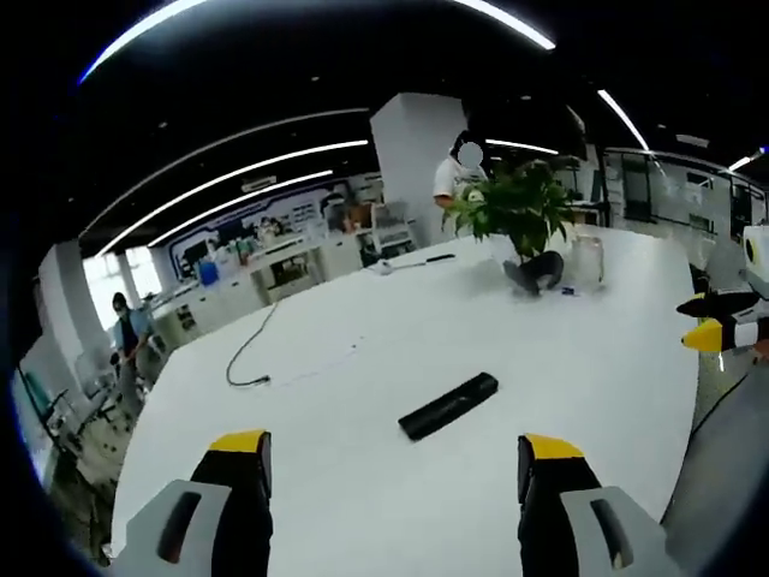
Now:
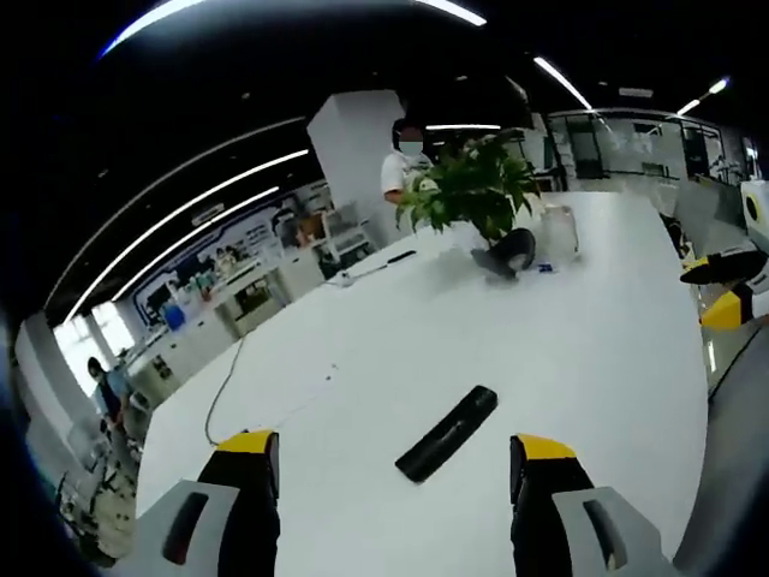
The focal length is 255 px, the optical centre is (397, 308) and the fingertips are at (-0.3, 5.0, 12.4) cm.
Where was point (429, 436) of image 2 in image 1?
[432, 404]
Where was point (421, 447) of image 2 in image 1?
[423, 412]
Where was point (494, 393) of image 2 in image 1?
[496, 381]
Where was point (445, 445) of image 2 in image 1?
[446, 413]
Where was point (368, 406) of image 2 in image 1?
[384, 375]
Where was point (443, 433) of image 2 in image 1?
[446, 404]
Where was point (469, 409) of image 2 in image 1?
[472, 389]
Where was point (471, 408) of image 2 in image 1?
[475, 389]
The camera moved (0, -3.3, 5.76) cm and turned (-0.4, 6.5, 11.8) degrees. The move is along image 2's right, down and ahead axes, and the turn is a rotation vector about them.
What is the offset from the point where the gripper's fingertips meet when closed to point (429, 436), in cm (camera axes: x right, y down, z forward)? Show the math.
Match in image 1: (432, 404)
Lens distortion: too large to triangulate
Depth ~ 27.4 cm
Right of the camera ~ 3.7 cm
Down from the camera ~ 15.1 cm
From the fingertips = (right, down, depth) - fingertips = (3.7, 15.1, 27.4) - (-0.3, 5.0, 12.4) = (4.0, 10.1, 15.0) cm
Between the fingers? no
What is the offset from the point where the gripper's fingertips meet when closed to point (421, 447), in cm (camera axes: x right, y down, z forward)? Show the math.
Match in image 1: (423, 412)
Lens distortion: too large to triangulate
Depth ~ 26.3 cm
Right of the camera ~ 2.7 cm
Down from the camera ~ 16.0 cm
From the fingertips = (right, down, depth) - fingertips = (2.7, 16.0, 26.3) - (-0.3, 5.0, 12.4) = (3.0, 11.0, 13.9) cm
Between the fingers? no
